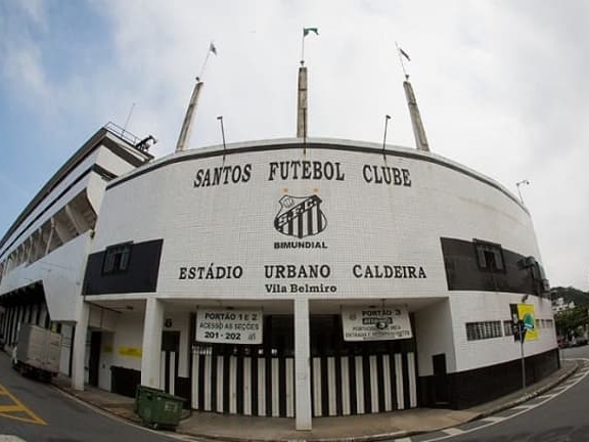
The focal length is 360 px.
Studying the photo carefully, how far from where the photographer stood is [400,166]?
17063 millimetres

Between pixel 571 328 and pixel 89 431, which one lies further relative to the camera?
pixel 571 328

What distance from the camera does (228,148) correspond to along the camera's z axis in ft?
56.6

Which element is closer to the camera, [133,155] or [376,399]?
[376,399]

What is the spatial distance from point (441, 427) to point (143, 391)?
419 inches

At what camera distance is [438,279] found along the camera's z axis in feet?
50.6

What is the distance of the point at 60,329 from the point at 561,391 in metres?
31.3

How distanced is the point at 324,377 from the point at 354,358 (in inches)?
60.5

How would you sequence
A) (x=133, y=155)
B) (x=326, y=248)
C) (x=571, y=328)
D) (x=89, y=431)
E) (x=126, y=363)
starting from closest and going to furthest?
(x=89, y=431)
(x=326, y=248)
(x=126, y=363)
(x=133, y=155)
(x=571, y=328)

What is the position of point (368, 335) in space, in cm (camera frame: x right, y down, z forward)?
(316, 485, 1522)

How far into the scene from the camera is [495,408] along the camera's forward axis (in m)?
13.6

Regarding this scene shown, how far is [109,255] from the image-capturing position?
63.6 ft

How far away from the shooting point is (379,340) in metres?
15.5

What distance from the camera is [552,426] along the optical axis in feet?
30.8

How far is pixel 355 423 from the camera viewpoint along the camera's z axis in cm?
1376

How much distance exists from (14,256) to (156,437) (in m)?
46.5

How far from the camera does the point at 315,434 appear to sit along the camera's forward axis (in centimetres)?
1247

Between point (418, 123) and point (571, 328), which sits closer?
point (418, 123)

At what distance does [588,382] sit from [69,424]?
20459mm

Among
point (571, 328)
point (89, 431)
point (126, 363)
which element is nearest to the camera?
point (89, 431)

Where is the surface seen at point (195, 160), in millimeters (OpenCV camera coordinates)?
(-4796, -2966, 17694)

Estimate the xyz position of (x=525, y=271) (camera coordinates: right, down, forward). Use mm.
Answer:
(13347, 2927, 20449)

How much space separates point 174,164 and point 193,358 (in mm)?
9474
